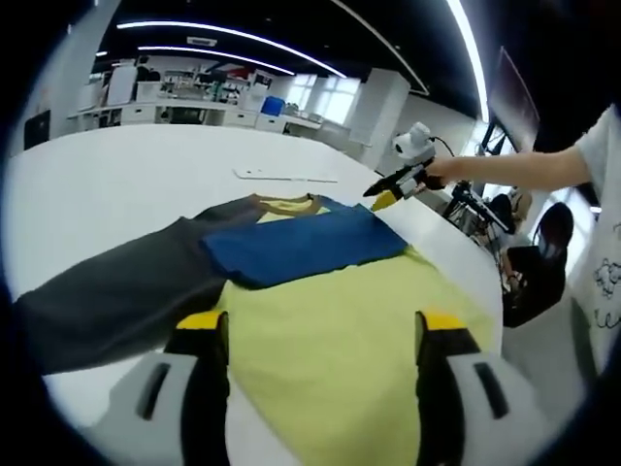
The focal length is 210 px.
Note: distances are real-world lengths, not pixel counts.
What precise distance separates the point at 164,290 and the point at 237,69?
7.360 m

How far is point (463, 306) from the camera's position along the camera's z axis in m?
0.275

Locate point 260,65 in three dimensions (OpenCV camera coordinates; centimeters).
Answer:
(-198.8, -546.3, 507.8)

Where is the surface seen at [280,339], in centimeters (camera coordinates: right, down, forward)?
(-3.3, 9.4, 15.3)

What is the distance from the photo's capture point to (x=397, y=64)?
10.657 feet

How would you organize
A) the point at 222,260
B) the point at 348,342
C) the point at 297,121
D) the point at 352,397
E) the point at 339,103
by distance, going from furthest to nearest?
1. the point at 339,103
2. the point at 297,121
3. the point at 222,260
4. the point at 348,342
5. the point at 352,397

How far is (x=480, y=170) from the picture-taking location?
1.011 feet

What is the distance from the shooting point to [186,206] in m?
0.254

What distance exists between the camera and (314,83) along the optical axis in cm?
571.8

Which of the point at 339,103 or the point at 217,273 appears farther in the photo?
the point at 339,103

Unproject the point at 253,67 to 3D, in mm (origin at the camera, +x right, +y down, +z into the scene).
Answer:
(-2193, -5338, 5008)

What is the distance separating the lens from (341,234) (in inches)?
12.77

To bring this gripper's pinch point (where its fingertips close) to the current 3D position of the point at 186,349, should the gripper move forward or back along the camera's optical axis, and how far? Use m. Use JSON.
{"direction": "back", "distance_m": 0.061}

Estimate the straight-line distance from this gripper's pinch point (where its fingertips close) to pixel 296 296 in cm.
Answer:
8.0

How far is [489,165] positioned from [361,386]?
1.427 ft

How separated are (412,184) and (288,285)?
0.931 ft

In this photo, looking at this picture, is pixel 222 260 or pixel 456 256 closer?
pixel 222 260

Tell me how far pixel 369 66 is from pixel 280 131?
12.455 ft

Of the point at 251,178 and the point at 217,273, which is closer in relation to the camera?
the point at 217,273

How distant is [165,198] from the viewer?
0.810ft

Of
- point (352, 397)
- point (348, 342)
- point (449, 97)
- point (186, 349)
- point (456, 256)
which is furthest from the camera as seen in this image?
point (449, 97)

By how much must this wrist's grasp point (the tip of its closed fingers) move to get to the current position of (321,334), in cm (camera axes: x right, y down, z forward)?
(0.5, 4.8, 4.6)

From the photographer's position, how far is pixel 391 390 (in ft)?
0.436

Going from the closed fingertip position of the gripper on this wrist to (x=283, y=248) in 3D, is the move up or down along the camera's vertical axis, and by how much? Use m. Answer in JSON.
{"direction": "up", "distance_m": 0.026}

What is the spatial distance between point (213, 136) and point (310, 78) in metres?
6.877

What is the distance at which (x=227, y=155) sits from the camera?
1.584 feet

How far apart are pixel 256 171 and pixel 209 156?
14.1 cm
